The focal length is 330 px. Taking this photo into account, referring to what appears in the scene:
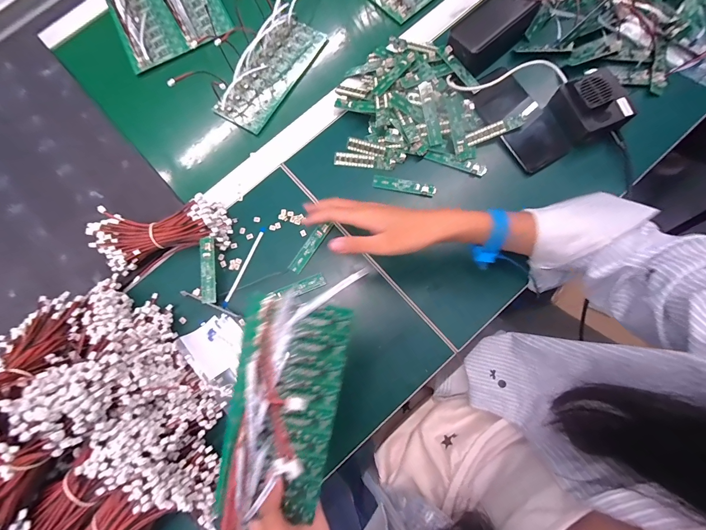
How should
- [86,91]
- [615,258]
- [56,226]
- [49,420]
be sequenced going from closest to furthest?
1. [49,420]
2. [615,258]
3. [56,226]
4. [86,91]

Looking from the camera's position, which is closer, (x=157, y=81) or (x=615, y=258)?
(x=615, y=258)

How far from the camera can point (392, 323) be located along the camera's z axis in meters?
0.421

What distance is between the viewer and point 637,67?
1.438 feet

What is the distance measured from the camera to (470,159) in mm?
443

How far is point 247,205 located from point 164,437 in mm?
292

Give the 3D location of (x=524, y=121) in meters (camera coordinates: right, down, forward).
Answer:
(0.227, -0.190, 0.432)

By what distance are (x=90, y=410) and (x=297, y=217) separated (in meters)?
0.296

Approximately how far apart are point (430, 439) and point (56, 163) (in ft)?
2.234

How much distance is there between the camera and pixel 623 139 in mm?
418

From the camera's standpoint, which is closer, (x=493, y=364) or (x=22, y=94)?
(x=493, y=364)

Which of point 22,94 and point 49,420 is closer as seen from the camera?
point 49,420

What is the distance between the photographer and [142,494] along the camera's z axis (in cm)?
31.3

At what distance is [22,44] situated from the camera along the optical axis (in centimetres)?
52.8

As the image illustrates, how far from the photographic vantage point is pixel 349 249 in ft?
1.101

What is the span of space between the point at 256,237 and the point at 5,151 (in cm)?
41.1

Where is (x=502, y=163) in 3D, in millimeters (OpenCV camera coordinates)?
(201, -136, 440)

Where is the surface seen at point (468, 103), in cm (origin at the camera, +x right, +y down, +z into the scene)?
(15.7, -22.0, 44.6)

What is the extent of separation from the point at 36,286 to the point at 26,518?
286 mm

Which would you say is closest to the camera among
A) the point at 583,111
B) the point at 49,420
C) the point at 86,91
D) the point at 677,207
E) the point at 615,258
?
the point at 49,420

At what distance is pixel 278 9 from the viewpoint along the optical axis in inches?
18.62

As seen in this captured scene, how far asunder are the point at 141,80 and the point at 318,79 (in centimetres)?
28.4

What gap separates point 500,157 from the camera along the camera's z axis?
44.1cm
